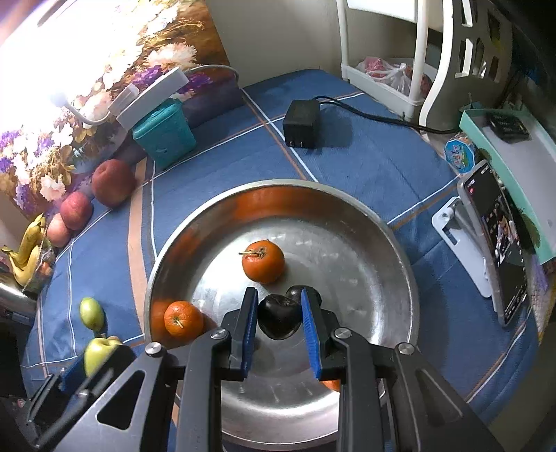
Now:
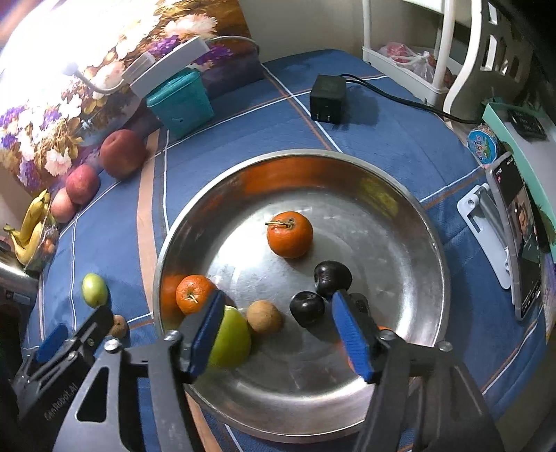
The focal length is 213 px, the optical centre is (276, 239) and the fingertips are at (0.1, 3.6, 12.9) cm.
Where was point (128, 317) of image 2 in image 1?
[123, 338]
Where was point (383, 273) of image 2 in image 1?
[354, 293]
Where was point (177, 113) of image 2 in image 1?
[161, 144]
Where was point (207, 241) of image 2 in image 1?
[191, 269]
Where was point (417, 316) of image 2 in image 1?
[388, 332]
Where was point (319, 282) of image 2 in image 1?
[289, 304]
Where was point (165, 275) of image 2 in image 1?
[154, 300]
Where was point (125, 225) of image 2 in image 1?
[117, 252]
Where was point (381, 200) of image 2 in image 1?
[350, 223]
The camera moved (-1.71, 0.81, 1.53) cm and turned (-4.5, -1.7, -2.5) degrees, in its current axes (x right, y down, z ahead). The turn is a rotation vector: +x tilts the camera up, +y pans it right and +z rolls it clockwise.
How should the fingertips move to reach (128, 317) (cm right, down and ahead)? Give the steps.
Match in image 1: (123, 338)
Lens distortion: too large to triangulate
Depth ≈ 18.5 cm
Right of the camera ≈ -16.7 cm
Down from the camera ≈ 8.8 cm
Offset = (right, down, depth) − fingertips = (-16.7, 8.8, 18.5) − (0.1, 3.6, 12.9) = (-16.8, 5.2, 5.6) cm
Is that point where the fingertips would close? no
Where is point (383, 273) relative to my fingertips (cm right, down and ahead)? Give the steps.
Match in image 1: (354, 293)
Lens distortion: too large to triangulate
Depth ≈ 15.8 cm
Right of the camera ≈ 8.7 cm
Down from the camera ≈ 2.8 cm
Offset = (right, down, depth) − fingertips = (8.7, 2.8, 15.8) − (0.1, 3.6, 12.9) = (8.6, -0.8, 2.9) cm
Is that point where the fingertips would close? no
